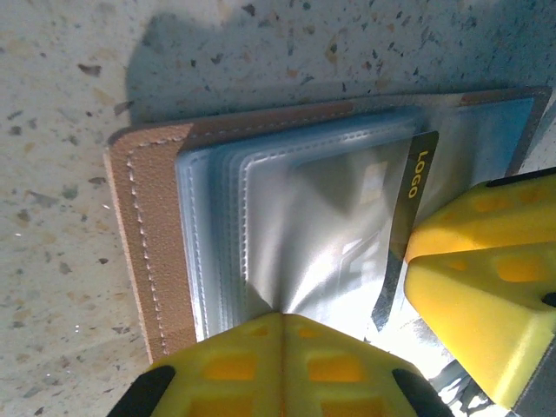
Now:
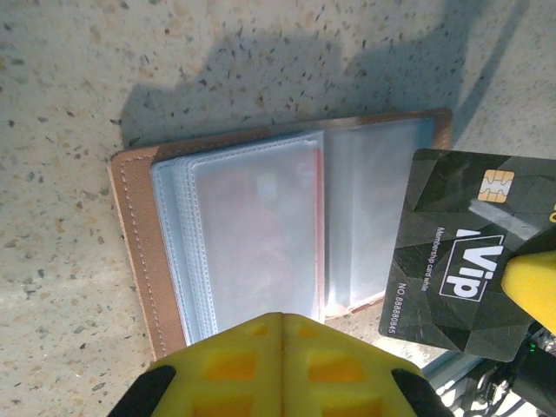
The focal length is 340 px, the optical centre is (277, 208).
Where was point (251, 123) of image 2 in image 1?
[313, 88]
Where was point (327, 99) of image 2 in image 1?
[421, 59]
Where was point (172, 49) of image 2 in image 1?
out of view
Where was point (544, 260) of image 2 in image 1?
moved
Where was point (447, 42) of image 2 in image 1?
out of view
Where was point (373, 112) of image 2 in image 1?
[468, 83]
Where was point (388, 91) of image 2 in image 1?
[493, 54]
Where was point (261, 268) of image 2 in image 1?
[305, 305]
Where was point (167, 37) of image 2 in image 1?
out of view
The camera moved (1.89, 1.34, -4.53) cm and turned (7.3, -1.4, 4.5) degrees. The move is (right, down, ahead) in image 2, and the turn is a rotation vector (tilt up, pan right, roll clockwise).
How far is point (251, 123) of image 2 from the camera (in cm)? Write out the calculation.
Match in image 1: (313, 88)
Lens distortion: small
With the camera's turn undone = (313, 88) rotated by (-7.3, 1.4, -4.5) degrees = (312, 132)
Parallax in x = 312 - 251 = 61 px
Pixels from centre = 312 - 277 = 35 px
Depth = (focal length * move right - pixels from centre * move ahead) / parallax = (340 * 1.89 - 35 * (-4.53)) / 61 = (642.6 - (-158.55)) / 61 = 801.15 / 61 = 13.1 cm
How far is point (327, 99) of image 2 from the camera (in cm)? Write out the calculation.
Match in image 1: (421, 59)
Lens distortion: small
With the camera's turn undone = (421, 59) rotated by (-7.3, 1.4, -4.5) degrees = (414, 96)
Parallax in x = 414 - 327 = 87 px
Pixels from centre = 414 - 277 = 137 px
Depth = (focal length * move right - pixels from centre * move ahead) / parallax = (340 * 1.89 - 137 * (-4.53)) / 87 = (642.6 - (-620.61)) / 87 = 1263.21 / 87 = 14.5 cm
